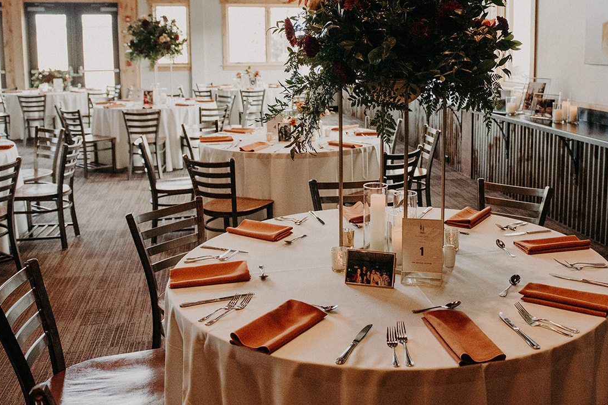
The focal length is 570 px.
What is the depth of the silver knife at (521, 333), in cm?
155.1
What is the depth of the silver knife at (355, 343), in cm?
147.9
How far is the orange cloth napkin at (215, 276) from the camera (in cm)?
191.8
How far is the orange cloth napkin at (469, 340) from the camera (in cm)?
150.1
